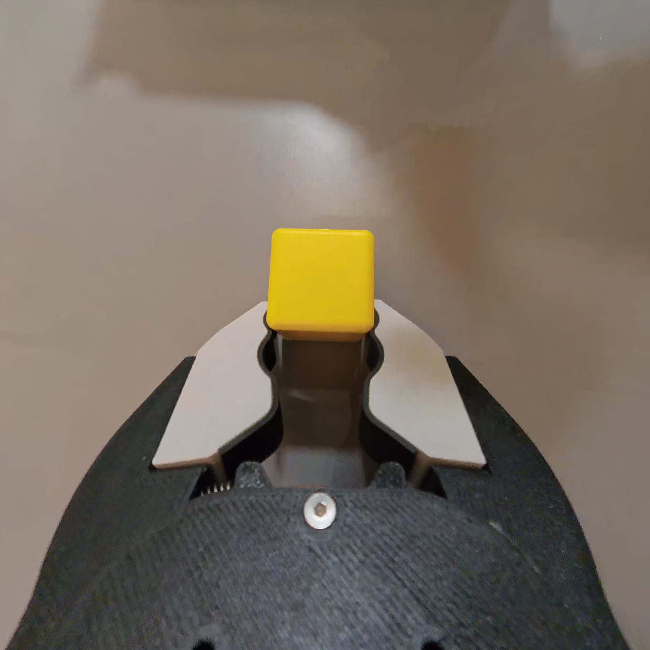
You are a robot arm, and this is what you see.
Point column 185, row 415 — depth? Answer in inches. approximately 2.8 inches
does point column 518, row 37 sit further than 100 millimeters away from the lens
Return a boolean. true
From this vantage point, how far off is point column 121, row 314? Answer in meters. approximately 0.147 meters
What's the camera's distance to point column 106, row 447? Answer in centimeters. approximately 6.4 centimeters
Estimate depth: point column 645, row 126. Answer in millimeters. approximately 163 millimeters
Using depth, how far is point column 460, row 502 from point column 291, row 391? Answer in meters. approximately 0.096 meters
